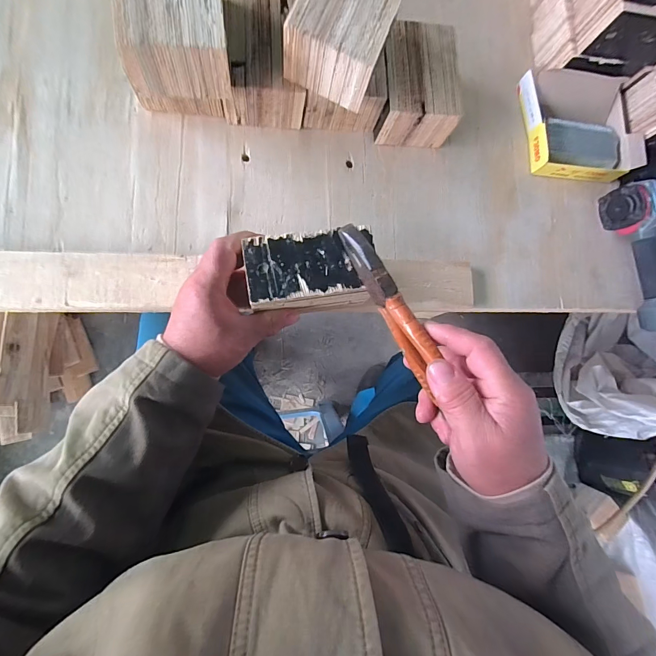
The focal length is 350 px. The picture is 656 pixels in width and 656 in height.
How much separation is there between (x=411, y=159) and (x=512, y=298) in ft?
0.752

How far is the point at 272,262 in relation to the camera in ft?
1.016

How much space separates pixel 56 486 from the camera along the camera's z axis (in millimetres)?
253

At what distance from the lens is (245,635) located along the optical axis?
0.157 metres

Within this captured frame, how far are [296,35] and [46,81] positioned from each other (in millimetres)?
305

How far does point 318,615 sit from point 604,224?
57.7 centimetres

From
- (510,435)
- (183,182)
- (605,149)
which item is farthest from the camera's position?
(605,149)

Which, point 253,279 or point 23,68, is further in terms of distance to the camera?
point 23,68

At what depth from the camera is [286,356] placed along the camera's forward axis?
1054 millimetres

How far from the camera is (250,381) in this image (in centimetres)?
52.5

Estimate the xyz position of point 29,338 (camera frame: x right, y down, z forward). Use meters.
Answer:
(-0.710, 0.026, 0.831)

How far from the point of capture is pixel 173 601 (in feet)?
0.533

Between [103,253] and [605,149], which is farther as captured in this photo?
[605,149]

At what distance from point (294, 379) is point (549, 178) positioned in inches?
30.73

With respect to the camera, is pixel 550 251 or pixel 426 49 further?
pixel 550 251

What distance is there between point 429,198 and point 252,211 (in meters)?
0.232

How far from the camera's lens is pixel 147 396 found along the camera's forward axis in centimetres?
28.2

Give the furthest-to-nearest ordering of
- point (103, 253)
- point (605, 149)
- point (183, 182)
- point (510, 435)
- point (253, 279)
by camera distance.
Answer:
1. point (605, 149)
2. point (183, 182)
3. point (103, 253)
4. point (253, 279)
5. point (510, 435)

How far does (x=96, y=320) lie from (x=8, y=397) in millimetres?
283

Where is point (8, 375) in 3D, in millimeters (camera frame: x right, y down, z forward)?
(-716, 106, 784)

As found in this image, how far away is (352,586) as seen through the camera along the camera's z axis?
17.5cm

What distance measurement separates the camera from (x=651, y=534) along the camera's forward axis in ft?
2.960

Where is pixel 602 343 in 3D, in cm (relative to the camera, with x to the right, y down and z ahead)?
(76.0, 4.3, 96.8)
